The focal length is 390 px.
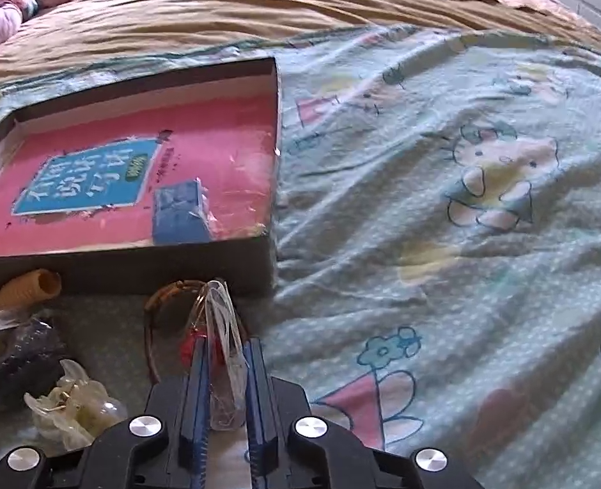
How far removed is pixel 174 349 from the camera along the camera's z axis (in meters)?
0.181

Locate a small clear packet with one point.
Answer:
[224, 345]

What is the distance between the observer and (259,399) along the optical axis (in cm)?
8.6

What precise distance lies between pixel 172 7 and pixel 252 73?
498 millimetres

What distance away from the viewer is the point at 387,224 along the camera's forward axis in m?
0.223

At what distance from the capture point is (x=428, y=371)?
0.164 m

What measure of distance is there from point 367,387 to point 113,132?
1.015 ft

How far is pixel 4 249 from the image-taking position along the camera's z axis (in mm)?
230

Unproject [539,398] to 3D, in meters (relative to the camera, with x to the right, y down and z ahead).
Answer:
(0.113, 0.067, 0.145)

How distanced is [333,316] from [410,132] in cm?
15.8

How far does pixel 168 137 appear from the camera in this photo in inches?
11.98

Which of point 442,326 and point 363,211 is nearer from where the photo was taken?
point 442,326

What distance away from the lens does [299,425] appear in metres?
0.074

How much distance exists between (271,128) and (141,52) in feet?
1.097

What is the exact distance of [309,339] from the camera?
18.2 centimetres

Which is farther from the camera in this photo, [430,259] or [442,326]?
[430,259]

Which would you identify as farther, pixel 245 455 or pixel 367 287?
pixel 367 287

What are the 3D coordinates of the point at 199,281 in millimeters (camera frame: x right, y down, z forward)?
(-49, 18, 189)
